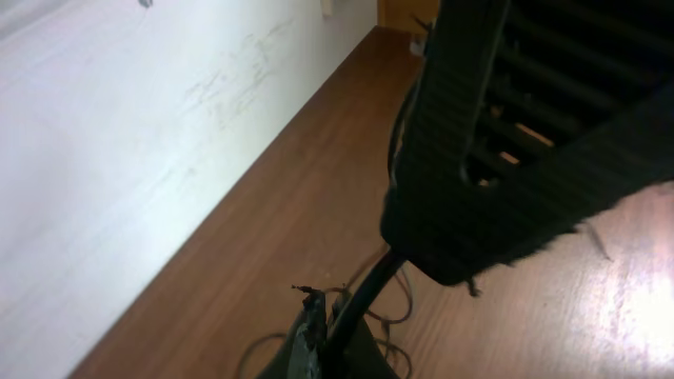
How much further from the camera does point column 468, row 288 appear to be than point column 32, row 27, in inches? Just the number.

6.0

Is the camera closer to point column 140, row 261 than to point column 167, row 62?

No.

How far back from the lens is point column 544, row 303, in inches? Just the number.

18.0

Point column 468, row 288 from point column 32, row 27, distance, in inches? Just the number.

22.2

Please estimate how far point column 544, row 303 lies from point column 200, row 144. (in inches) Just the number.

21.7

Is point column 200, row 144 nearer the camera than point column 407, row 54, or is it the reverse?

point column 200, row 144

